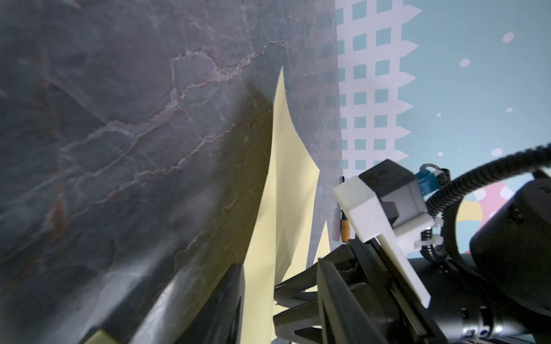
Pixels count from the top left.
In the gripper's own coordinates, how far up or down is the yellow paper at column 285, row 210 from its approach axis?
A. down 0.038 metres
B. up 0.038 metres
A. down 0.038 metres
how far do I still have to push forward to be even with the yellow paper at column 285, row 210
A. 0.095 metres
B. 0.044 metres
A. 0.095 metres
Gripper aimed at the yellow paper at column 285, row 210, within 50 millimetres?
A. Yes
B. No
A. Yes
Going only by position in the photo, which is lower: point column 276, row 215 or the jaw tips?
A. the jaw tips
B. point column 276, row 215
A. the jaw tips
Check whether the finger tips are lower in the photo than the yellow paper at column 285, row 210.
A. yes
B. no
A. yes
